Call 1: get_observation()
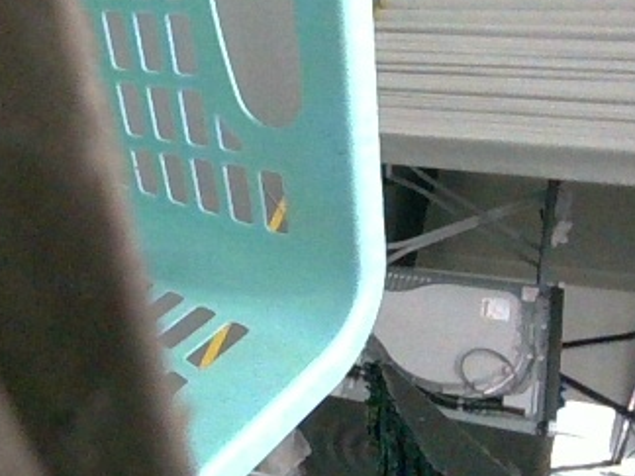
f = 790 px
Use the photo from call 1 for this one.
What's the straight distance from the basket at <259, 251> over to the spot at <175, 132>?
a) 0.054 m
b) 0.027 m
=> a) 0.054 m
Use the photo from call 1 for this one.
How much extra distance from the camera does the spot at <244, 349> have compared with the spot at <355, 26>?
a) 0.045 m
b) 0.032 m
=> a) 0.045 m
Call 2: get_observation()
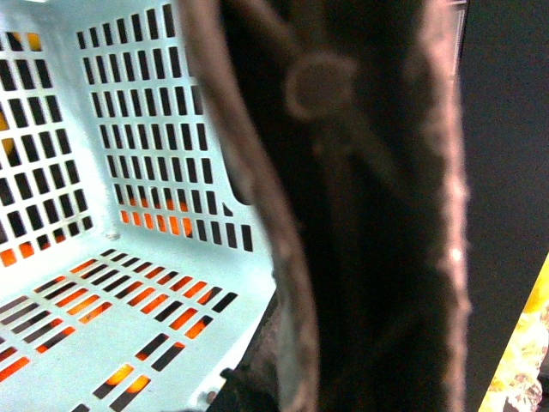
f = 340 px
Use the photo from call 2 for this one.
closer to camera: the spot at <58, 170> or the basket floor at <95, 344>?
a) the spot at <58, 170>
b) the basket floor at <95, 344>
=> b) the basket floor at <95, 344>
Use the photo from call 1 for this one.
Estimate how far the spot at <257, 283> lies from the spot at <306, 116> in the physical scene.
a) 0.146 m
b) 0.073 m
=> b) 0.073 m
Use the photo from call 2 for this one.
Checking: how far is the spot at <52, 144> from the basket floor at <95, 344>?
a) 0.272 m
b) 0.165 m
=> b) 0.165 m
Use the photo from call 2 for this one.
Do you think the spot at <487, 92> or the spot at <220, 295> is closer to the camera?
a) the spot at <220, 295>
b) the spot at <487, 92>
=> b) the spot at <487, 92>
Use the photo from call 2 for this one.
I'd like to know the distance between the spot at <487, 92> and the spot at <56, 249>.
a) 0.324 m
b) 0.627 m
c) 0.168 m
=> a) 0.324 m
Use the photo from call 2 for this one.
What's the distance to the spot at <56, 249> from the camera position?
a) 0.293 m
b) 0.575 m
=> a) 0.293 m
